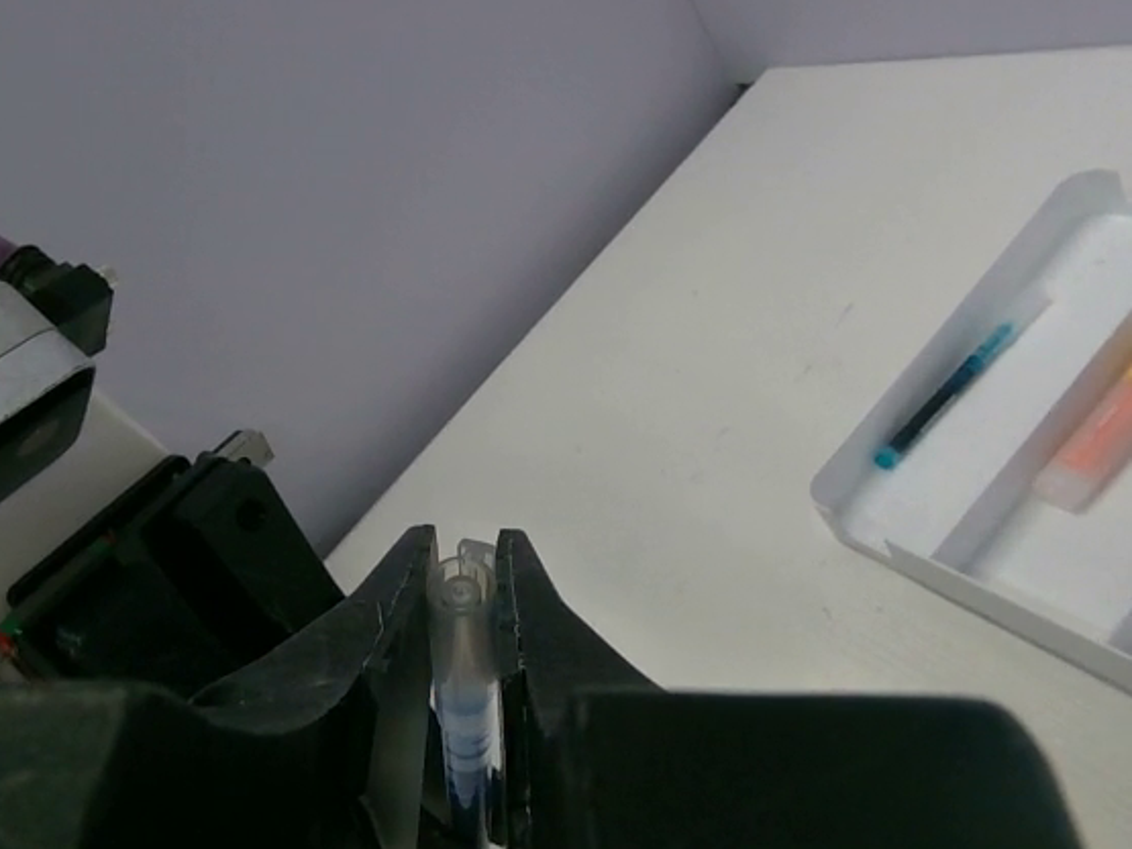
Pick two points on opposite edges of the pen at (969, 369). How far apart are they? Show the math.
True span: about 13.4 cm
Endpoints: (878, 467), (1036, 299)
Span in pixels = sqrt((1036 - 878)^2 + (467 - 299)^2) = 231 px
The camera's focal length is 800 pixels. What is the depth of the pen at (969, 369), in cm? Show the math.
Depth = focal length * true span / span in pixels = 800 * 13.4 / 231 = 46.4 cm
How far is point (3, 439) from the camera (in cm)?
13.5
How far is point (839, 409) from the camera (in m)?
0.498
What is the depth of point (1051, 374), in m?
0.424
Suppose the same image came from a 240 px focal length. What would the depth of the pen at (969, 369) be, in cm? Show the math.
Depth = focal length * true span / span in pixels = 240 * 13.4 / 231 = 13.9 cm
